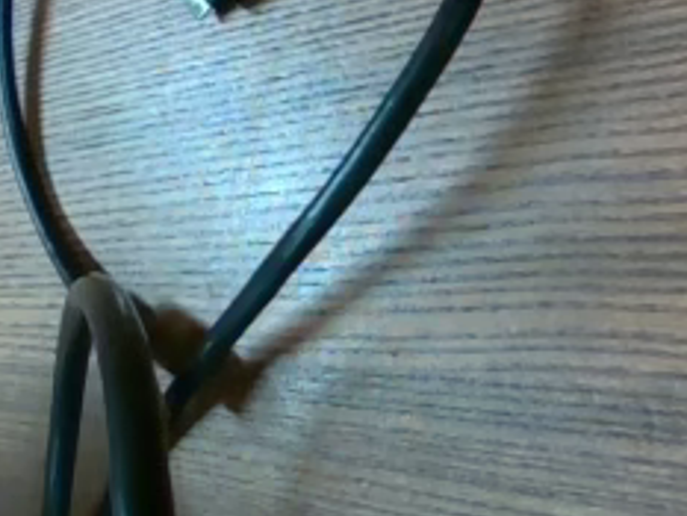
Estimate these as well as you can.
Depth check: which is nearer the camera, pixel column 670, row 511 or pixel column 372, row 334? pixel column 670, row 511
If I'm looking through this camera, how far away is pixel column 249, row 355 (inches)? 8.2
Could you tell me how far apart pixel column 319, row 284 and pixel column 361, row 337 really are (inches)? 0.6
Length of the straight line joining pixel column 372, row 334 and pixel column 36, row 48 (inches)? 4.9
